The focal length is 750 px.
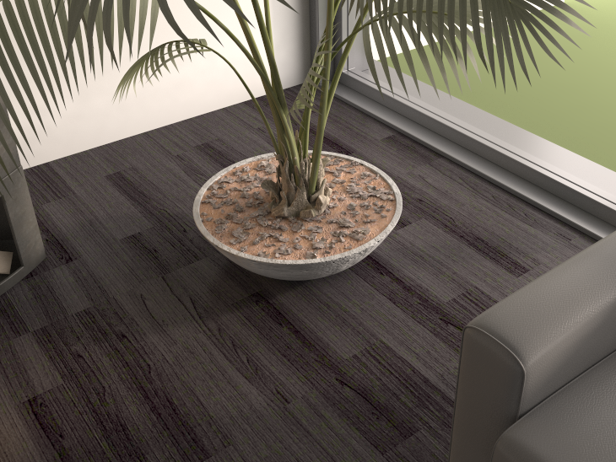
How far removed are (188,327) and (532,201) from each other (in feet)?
4.04

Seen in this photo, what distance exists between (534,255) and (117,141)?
1.66m

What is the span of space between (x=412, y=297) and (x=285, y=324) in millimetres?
374

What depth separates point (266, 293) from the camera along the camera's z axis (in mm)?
2184

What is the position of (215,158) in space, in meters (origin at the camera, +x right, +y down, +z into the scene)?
(-0.35, -0.27, 2.84)

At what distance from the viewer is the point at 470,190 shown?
2.61 m

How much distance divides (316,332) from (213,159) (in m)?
1.04

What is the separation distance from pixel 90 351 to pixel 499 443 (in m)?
1.18

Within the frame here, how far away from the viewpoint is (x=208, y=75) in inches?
122

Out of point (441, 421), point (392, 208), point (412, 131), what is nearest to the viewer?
point (441, 421)

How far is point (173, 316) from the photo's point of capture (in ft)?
6.95

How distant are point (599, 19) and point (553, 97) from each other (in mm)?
1131

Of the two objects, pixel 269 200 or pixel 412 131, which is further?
pixel 412 131

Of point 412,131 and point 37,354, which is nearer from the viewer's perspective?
point 37,354

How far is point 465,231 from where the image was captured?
2.41 metres

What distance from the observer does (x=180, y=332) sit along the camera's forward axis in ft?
6.77

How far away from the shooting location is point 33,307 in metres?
2.17

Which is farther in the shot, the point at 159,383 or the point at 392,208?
the point at 392,208

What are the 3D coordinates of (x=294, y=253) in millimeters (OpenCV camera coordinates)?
(-37, 60, 2036)

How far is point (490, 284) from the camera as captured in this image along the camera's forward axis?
2183mm

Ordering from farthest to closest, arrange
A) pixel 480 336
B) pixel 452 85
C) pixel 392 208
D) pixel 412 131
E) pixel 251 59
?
pixel 452 85
pixel 412 131
pixel 392 208
pixel 251 59
pixel 480 336

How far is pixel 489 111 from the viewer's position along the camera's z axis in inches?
123

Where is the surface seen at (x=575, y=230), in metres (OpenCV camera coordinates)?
(0.87, 0.00, 2.39)
